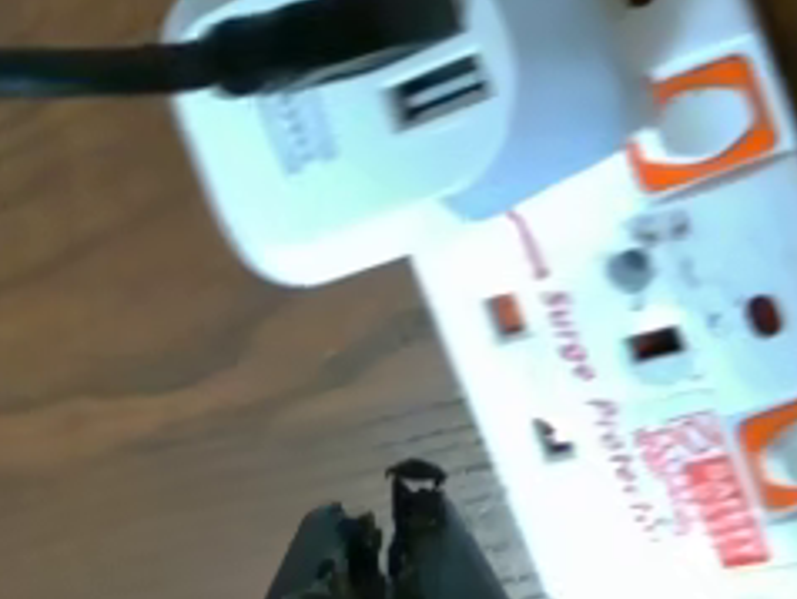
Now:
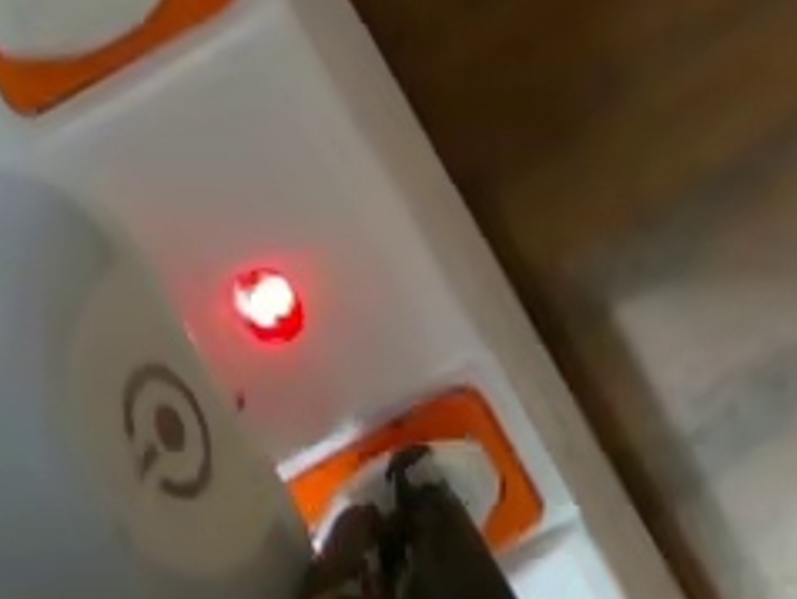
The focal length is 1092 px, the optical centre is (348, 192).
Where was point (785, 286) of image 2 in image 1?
out of view
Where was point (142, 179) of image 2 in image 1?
out of view
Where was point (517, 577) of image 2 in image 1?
[752, 185]
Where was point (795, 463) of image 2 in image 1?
out of view
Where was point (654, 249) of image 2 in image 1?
out of view
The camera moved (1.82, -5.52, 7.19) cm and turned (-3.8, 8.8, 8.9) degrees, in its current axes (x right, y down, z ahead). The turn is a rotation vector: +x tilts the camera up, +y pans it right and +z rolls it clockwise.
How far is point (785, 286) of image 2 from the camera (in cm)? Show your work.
Match in image 1: out of view, so can't triangulate
Estimated depth ≈ 10.5 cm
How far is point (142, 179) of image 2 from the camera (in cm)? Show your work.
Match in image 1: out of view, so can't triangulate
Estimated depth ≈ 8.9 cm
